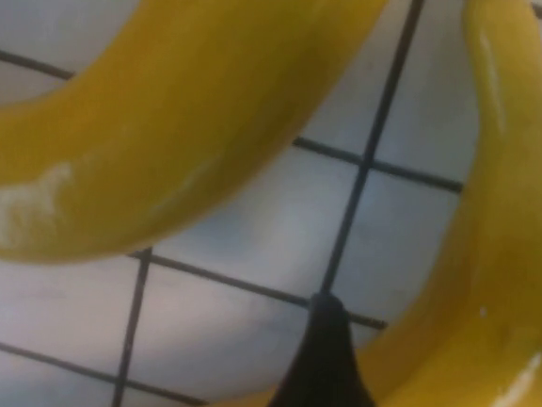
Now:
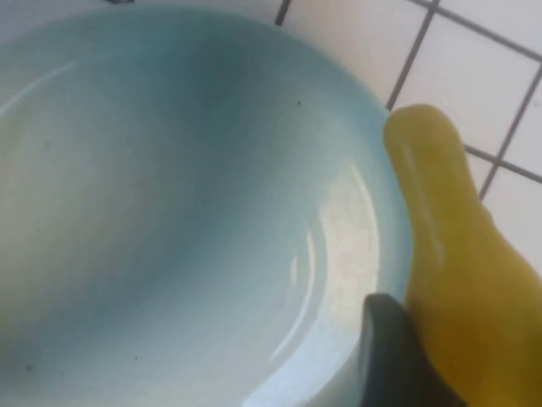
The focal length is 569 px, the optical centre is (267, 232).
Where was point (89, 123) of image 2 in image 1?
out of view
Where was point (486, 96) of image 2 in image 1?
out of view
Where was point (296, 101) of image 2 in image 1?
out of view
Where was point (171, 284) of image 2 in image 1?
out of view
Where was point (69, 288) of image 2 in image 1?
out of view
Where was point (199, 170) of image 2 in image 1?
out of view
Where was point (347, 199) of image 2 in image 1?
out of view
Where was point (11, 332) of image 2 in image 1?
out of view
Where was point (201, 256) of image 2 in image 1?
out of view
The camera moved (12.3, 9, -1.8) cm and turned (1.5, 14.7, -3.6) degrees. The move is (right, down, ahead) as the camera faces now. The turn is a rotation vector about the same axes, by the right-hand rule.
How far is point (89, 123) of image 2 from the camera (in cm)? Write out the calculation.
Match in image 1: out of view, so can't triangulate
Depth ≈ 19.2 cm
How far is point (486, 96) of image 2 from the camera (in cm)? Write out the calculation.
Match in image 1: out of view, so can't triangulate
Depth ≈ 20.8 cm
